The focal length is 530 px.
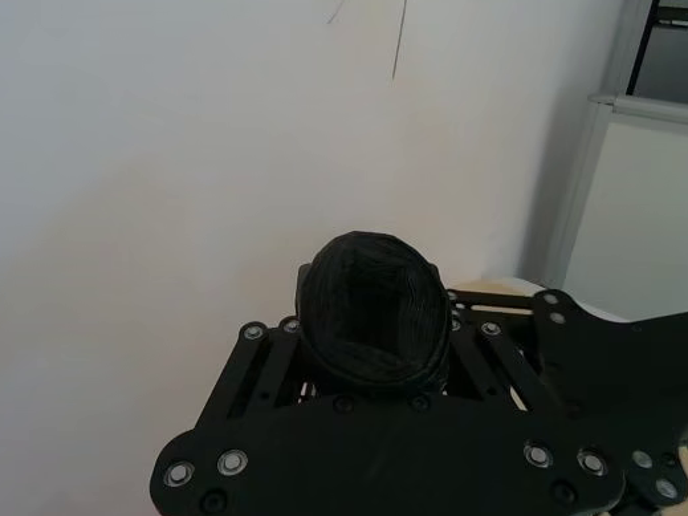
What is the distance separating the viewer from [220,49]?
248mm

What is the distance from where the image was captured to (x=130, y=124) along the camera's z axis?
8.79 inches

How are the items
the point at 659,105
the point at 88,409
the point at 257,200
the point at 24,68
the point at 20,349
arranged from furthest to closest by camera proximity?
the point at 659,105 > the point at 257,200 > the point at 88,409 > the point at 20,349 > the point at 24,68

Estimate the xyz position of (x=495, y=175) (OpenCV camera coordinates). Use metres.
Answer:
(0.173, -0.094, 0.594)

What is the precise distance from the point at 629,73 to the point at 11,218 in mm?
968

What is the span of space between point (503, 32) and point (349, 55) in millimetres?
245

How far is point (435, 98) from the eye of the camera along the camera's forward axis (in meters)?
0.43

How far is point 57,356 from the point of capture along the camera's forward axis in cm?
23.0

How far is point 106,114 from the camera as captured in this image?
0.21 meters

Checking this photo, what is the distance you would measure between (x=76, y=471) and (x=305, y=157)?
207mm

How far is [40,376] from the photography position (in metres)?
0.23

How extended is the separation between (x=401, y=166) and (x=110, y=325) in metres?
0.25

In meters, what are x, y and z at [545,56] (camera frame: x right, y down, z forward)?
(0.239, -0.240, 0.607)

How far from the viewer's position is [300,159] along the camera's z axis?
1.044ft

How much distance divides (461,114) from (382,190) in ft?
0.43

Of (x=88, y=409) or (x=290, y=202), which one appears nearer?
(x=88, y=409)

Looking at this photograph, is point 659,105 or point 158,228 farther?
point 659,105

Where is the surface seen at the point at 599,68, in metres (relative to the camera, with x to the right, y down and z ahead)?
(0.414, -0.307, 0.824)

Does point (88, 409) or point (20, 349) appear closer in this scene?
point (20, 349)

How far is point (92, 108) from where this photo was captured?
20.8 cm

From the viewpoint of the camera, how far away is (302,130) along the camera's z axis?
12.29 inches

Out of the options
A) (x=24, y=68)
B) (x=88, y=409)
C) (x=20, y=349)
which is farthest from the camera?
(x=88, y=409)

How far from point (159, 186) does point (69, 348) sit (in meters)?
0.08
